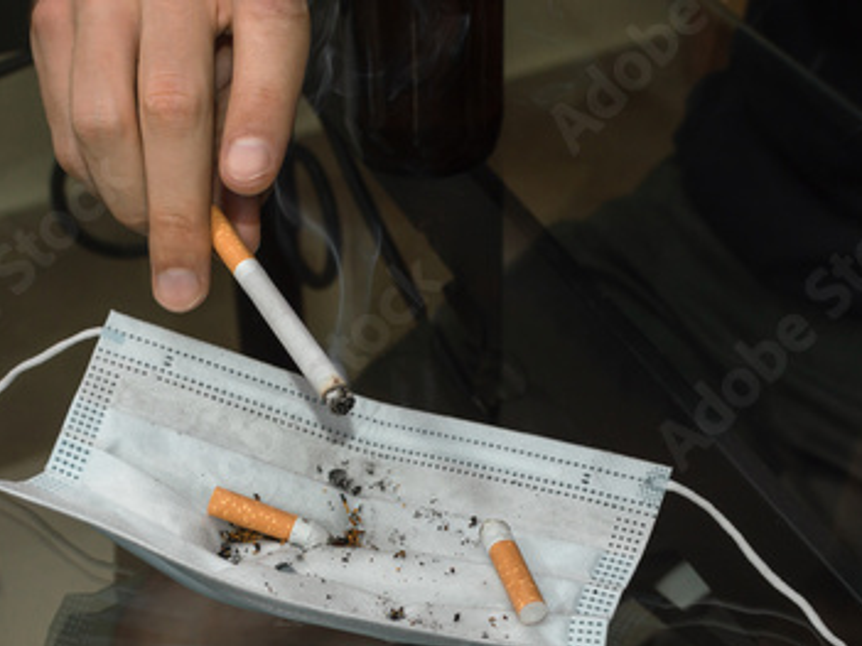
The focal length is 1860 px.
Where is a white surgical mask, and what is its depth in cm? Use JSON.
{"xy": [349, 485], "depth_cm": 52.2}
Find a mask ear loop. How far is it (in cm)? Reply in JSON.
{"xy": [792, 598], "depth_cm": 49.8}
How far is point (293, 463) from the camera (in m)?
0.524
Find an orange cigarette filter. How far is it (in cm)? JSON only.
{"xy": [266, 519], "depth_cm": 50.0}
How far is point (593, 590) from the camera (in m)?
0.500
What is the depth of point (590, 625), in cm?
49.2
